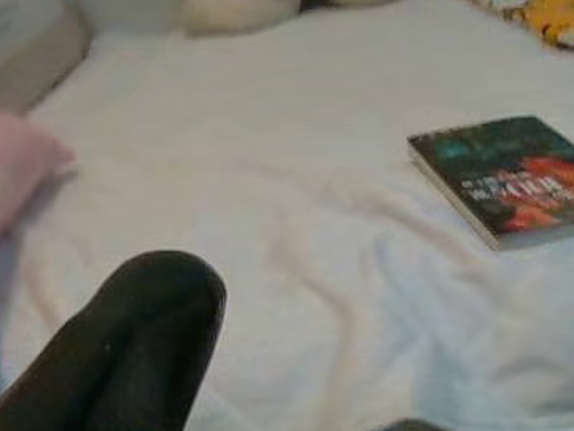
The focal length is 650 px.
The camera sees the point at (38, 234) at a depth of 0.621 meters.
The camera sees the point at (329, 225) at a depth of 0.544 meters.
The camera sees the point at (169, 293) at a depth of 0.088 meters.
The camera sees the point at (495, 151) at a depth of 0.581 meters.
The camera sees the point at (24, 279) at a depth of 0.547 meters.
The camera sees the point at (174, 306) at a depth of 0.087 meters.
